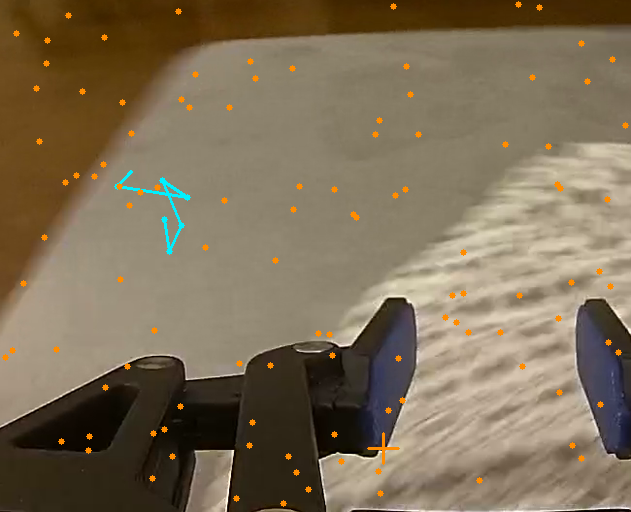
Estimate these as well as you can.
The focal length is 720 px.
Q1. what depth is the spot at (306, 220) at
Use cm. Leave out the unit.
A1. 37.2

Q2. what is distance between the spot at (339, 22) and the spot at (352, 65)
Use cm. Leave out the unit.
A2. 105.2

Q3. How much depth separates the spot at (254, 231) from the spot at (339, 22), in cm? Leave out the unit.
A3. 106.0

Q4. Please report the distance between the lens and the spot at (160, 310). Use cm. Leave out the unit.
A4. 35.7

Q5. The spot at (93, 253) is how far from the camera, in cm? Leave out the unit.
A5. 39.9

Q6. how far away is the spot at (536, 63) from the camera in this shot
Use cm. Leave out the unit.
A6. 39.4

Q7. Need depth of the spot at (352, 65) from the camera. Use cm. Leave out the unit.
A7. 44.6

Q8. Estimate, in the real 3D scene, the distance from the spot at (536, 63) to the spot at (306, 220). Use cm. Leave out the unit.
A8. 16.2

